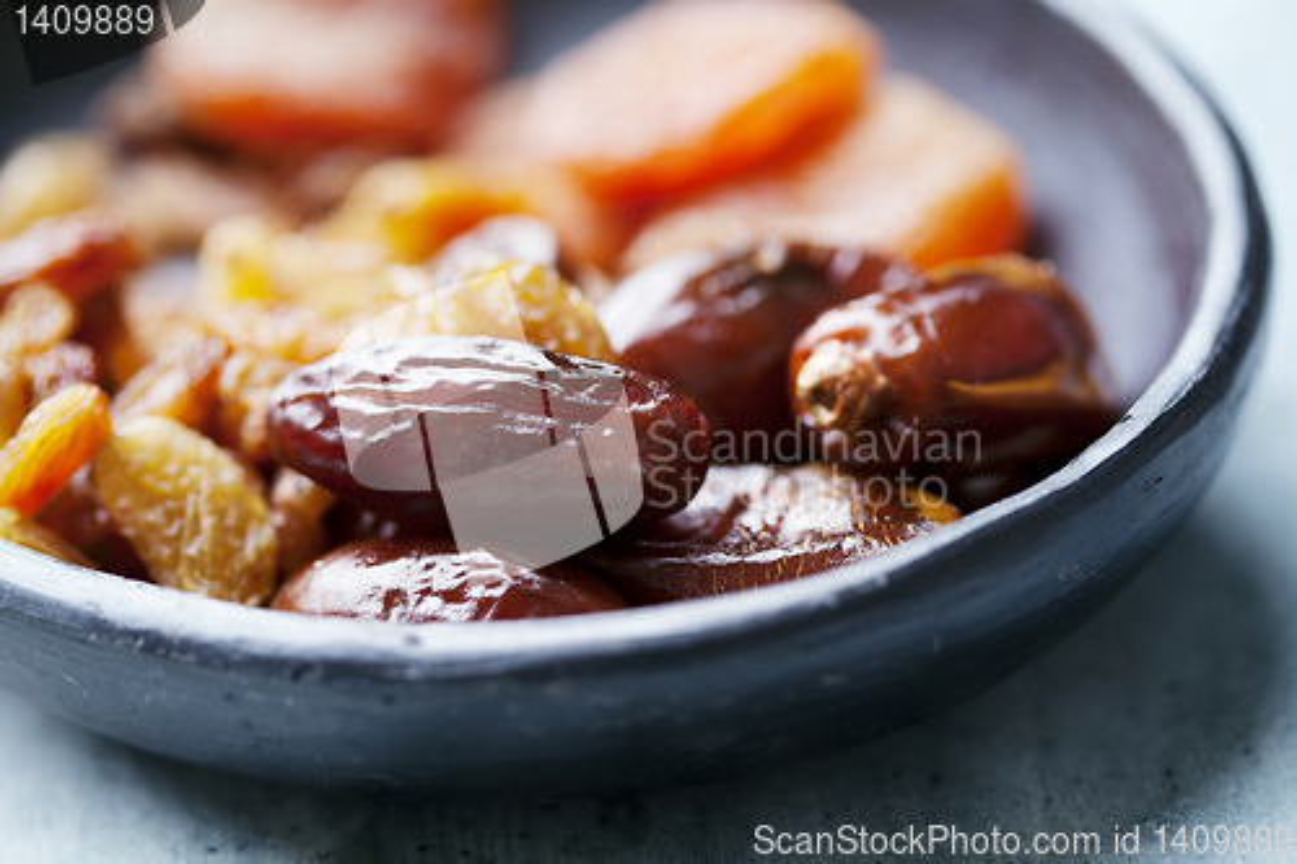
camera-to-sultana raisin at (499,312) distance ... 0.155m.
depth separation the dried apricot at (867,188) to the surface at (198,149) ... 0.034m.
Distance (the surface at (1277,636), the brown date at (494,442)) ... 0.081m.
